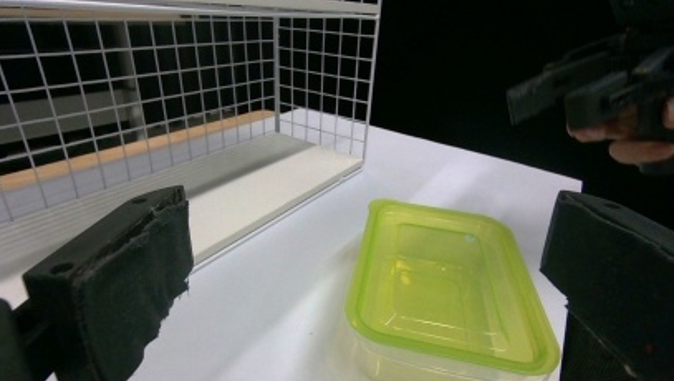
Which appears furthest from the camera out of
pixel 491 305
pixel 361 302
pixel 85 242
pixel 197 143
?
pixel 197 143

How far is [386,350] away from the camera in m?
0.180

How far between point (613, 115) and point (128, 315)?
10.62 inches

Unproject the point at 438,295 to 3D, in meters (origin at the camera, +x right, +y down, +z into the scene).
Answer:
(0.077, 0.081, 0.277)

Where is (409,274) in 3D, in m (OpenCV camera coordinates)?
(0.061, 0.070, 0.300)

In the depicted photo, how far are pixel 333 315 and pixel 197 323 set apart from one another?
0.304 feet

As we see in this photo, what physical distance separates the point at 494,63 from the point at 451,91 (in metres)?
0.091

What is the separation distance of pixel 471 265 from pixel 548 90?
149mm

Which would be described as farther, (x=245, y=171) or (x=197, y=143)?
(x=197, y=143)

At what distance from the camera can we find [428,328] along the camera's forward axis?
24.6 cm

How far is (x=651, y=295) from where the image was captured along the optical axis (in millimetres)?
63

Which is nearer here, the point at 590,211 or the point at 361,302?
the point at 590,211

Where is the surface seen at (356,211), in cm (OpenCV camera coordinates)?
(2.1, 2.2, 38.8)

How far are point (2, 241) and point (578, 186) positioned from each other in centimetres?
62.8

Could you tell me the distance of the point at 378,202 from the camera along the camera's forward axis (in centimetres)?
30.8

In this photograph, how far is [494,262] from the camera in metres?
0.267

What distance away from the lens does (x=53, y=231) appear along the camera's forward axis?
29.2 centimetres

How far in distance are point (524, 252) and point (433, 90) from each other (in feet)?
1.564

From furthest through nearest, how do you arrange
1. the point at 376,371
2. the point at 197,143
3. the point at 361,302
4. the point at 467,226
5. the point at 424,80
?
1. the point at 424,80
2. the point at 197,143
3. the point at 467,226
4. the point at 376,371
5. the point at 361,302

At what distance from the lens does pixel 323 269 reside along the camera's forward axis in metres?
0.300

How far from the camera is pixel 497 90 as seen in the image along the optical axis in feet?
2.222

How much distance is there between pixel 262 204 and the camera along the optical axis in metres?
0.357

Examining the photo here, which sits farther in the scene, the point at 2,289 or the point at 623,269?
the point at 2,289
